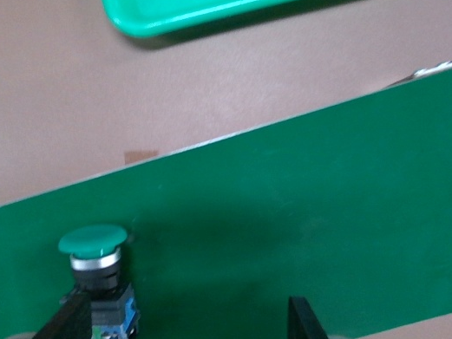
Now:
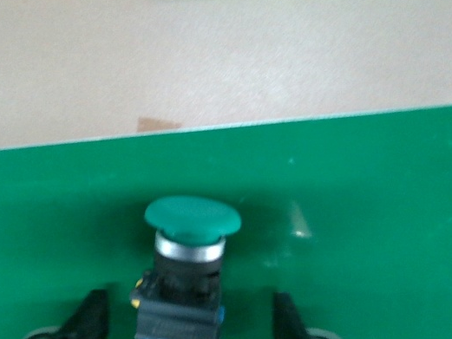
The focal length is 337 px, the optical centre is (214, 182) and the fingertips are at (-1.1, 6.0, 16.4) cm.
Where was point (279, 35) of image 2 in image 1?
[219, 68]
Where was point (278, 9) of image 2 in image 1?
[213, 49]
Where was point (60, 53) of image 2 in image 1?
[54, 115]
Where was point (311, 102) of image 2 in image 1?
[253, 114]
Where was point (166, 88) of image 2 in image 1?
[141, 126]
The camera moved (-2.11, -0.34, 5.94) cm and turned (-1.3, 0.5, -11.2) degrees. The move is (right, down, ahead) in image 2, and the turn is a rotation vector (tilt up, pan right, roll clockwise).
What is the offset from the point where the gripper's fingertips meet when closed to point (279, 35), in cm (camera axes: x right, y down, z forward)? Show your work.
In image 1: (219, 68)
Lens distortion: small
Without the rotation = (219, 68) rotated by (1.3, -0.5, 11.2) degrees = (239, 62)
Parallax in x = 239 - 279 = -40 px
Pixels from centre = 239 - 214 = 25 px
Depth = (focal length · move right - pixels from centre · move ahead) / parallax = (337 · (-2.11) - 25 · 5.94) / (-40) = (-711.07 - 148.5) / (-40) = -859.57 / (-40) = 21.5 cm
Right of the camera = (x - centre x) · depth / focal length = (279 - 214) · 21.5 / 337 = 4.1 cm
Down from the camera = (y - centre y) · depth / focal length = (35 - 182) · 21.5 / 337 = -9.4 cm
From the fingertips = (right, down, depth) - fingertips = (4.1, -9.4, 21.5) - (-1.1, 6.0, 16.4) = (5.2, -15.4, 5.1) cm
Between the fingers? no
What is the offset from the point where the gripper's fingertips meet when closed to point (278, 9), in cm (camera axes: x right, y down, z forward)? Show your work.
In image 1: (213, 49)
Lens distortion: small
Without the rotation = (213, 49) rotated by (1.3, -0.5, 11.2) degrees = (237, 42)
Parallax in x = 237 - 278 = -41 px
Pixels from centre = 237 - 214 = 23 px
Depth = (focal length · move right - pixels from centre · move ahead) / parallax = (337 · (-2.11) - 23 · 5.94) / (-41) = (-711.07 - 136.62) / (-41) = -847.69 / (-41) = 20.7 cm
Right of the camera ≈ 3.9 cm
Down from the camera ≈ -10.8 cm
From the fingertips = (right, down, depth) - fingertips = (3.9, -10.8, 20.7) - (-1.1, 6.0, 16.4) = (5.0, -16.8, 4.3) cm
Between the fingers? no
